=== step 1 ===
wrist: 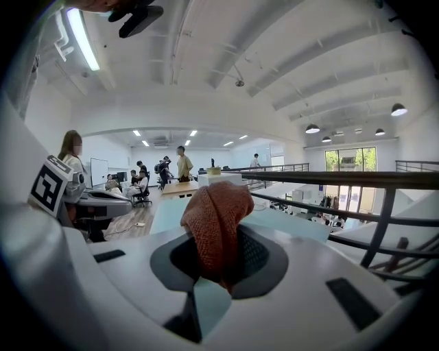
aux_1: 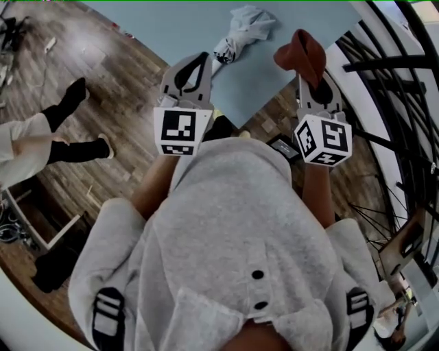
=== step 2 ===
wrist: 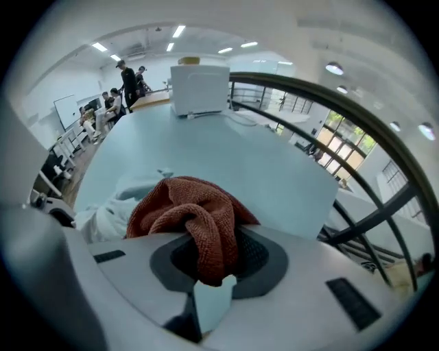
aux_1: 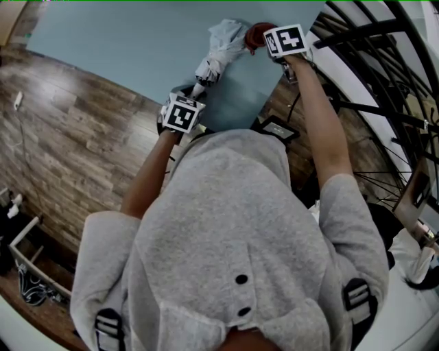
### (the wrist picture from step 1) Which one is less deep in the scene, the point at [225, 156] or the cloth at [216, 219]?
cloth at [216, 219]

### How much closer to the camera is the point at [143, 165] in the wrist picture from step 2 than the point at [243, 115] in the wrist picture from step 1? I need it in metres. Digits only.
3.05

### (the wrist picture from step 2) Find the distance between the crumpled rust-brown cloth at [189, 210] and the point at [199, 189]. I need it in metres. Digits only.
0.02

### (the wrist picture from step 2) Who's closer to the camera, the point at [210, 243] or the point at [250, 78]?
point at [210, 243]

